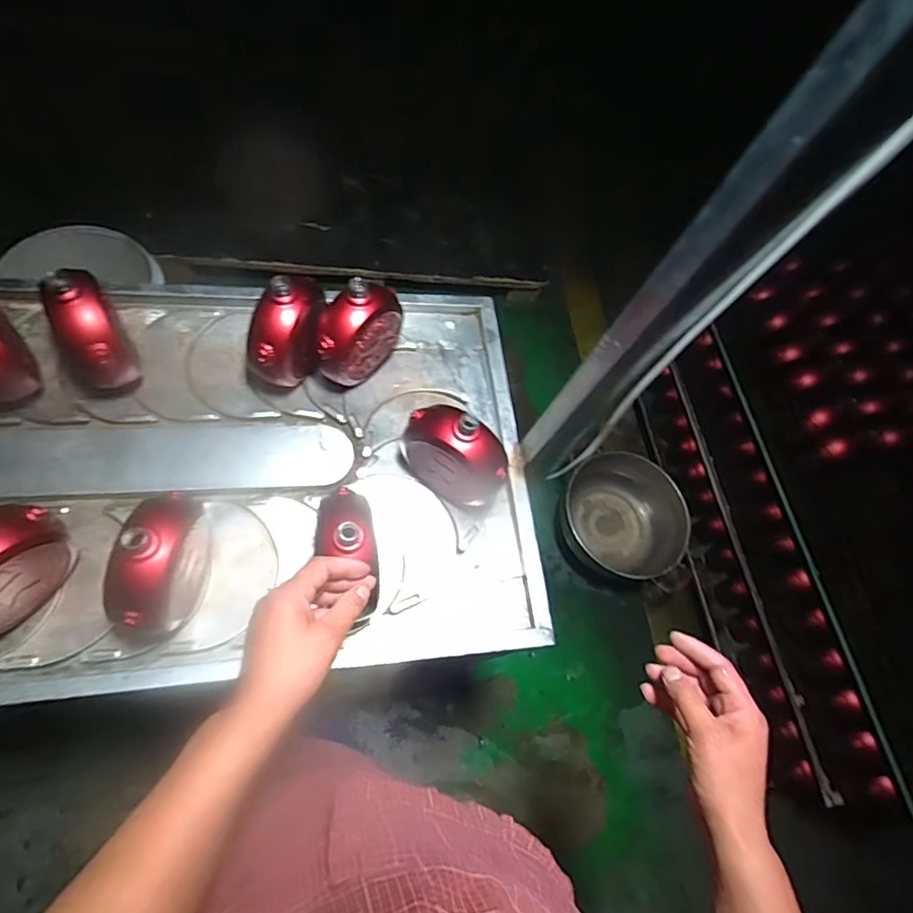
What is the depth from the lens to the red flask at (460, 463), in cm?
66.9
